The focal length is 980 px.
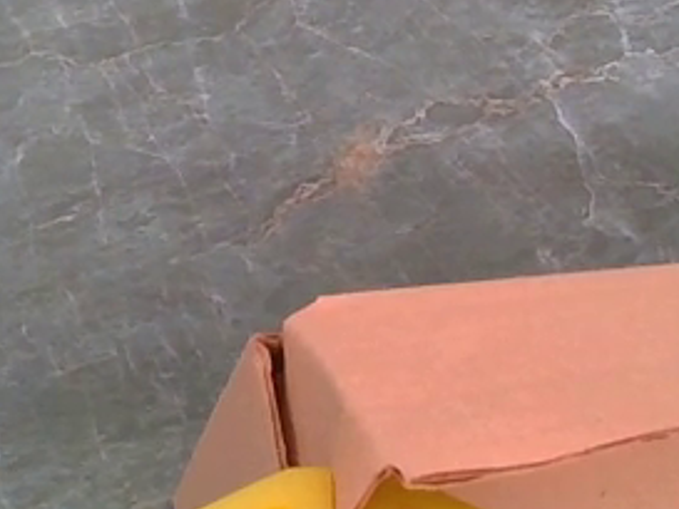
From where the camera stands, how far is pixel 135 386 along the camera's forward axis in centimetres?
20.8

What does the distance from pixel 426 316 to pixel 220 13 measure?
0.553ft

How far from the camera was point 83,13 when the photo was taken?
0.246m

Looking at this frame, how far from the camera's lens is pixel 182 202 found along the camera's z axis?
0.751ft

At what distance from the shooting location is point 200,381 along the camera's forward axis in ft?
0.695

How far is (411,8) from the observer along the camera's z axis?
271 mm

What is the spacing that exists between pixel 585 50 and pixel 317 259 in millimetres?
107

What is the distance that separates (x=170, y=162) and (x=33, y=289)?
0.044 metres

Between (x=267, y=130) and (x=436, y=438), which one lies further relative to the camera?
(x=267, y=130)

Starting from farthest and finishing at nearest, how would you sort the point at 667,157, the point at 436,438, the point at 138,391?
the point at 667,157 → the point at 138,391 → the point at 436,438

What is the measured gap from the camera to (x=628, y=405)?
93mm

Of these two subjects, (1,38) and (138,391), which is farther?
(1,38)

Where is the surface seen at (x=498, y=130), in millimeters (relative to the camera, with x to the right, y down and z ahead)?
(42, -33, 259)

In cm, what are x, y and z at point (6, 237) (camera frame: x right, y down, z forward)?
(-7.4, -0.4, 21.6)

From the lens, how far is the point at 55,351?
0.208 meters

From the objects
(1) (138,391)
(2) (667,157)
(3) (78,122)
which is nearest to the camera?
(1) (138,391)

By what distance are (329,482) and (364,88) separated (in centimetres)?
17.7

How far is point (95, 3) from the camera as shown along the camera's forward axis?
24.8cm

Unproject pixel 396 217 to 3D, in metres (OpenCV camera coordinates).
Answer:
(0.014, -0.009, 0.240)

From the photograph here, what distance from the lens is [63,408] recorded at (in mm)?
203

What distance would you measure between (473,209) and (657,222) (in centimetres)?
5.1
